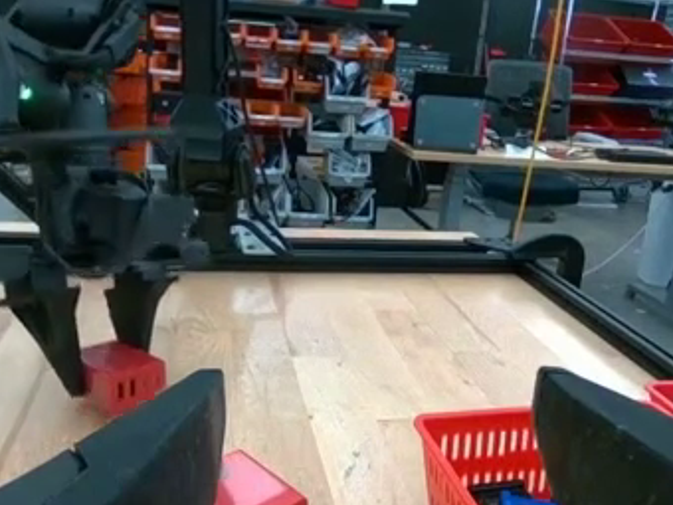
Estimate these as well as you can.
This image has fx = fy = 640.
Which is closer to the camera if you compare the spot at pixel (x=620, y=404) and the spot at pixel (x=557, y=250)? Answer in JSON.
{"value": "spot at pixel (x=620, y=404)"}
Which is closer to the camera if you compare the spot at pixel (x=276, y=408) and the spot at pixel (x=584, y=361)? Answer in JSON.
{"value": "spot at pixel (x=276, y=408)"}
Tell me the distance between the camera and the spot at pixel (x=141, y=60). Give it in millimetres. Answer in JSON.
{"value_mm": 2430}
